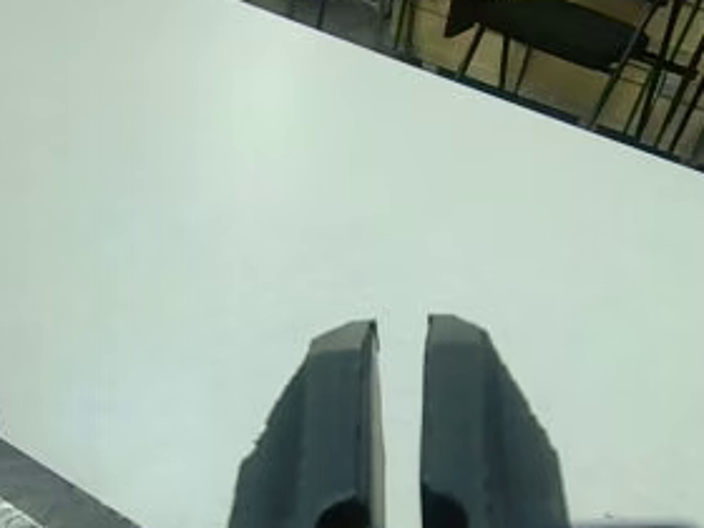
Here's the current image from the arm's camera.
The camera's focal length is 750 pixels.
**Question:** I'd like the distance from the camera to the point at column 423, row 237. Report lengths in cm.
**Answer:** 40 cm

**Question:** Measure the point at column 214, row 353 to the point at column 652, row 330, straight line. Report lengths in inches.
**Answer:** 8 in

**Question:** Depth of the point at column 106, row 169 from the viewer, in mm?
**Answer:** 403 mm

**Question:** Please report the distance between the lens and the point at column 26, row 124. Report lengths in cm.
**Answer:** 43 cm

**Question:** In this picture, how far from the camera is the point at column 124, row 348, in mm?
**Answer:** 293 mm

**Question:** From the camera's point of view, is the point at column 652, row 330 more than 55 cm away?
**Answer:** No

